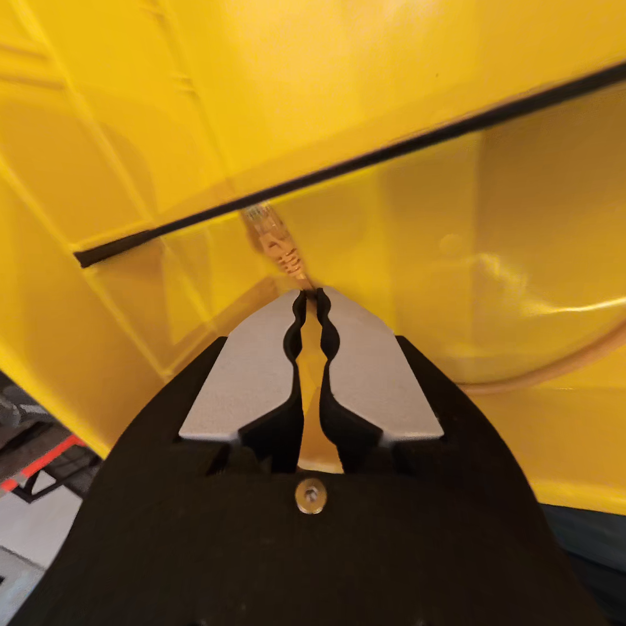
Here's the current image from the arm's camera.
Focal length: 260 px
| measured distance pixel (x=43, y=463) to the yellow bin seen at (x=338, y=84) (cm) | 349.0 |
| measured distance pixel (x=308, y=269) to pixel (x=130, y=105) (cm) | 9.0 |
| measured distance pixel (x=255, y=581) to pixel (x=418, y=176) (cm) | 12.6 |
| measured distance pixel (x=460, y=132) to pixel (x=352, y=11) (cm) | 5.3 |
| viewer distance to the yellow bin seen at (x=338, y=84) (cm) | 9.6 |
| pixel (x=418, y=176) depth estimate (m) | 0.105 |
